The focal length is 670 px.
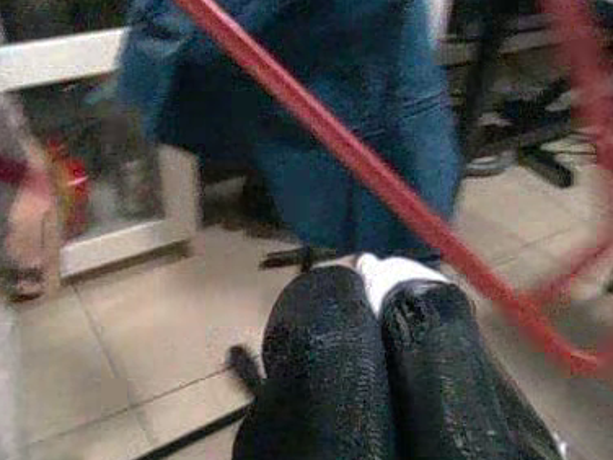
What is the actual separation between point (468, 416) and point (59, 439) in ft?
3.310

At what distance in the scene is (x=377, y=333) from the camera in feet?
0.257

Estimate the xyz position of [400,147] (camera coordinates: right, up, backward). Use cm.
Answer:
(7.7, 6.6, -54.8)

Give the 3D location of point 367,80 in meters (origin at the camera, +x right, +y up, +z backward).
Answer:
(0.050, 0.120, -0.546)

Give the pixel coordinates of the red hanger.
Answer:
(276, 67)

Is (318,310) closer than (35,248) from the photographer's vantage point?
Yes

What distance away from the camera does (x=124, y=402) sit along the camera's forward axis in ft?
3.342

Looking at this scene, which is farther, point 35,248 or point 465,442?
point 35,248

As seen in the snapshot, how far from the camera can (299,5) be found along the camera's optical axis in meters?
0.530

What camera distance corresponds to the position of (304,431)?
0.207ft

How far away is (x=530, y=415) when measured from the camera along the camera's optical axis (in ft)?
0.220

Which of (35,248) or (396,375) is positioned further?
(35,248)

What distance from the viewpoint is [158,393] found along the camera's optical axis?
103.3cm

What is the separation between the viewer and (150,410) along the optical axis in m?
1.009

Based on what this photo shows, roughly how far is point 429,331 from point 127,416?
99.9cm

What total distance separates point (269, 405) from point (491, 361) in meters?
0.025

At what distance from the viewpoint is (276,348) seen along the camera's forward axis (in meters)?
0.078
